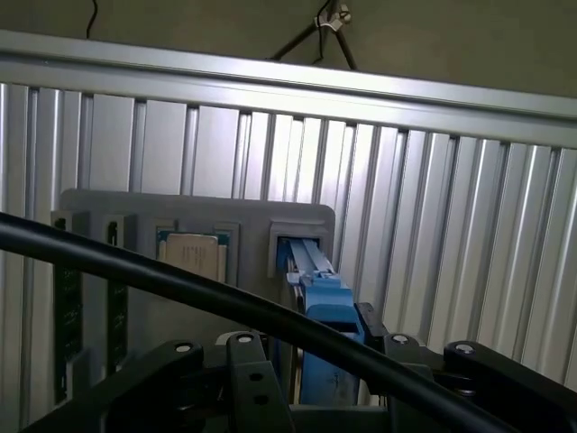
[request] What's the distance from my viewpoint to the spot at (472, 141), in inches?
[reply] 10.7
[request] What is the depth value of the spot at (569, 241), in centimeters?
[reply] 28.0
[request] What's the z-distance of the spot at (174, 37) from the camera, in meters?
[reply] 1.073
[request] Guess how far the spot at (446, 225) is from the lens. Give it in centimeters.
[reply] 27.7
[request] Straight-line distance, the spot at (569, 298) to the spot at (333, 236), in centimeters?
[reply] 20.1
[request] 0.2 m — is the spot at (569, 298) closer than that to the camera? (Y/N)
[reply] N.
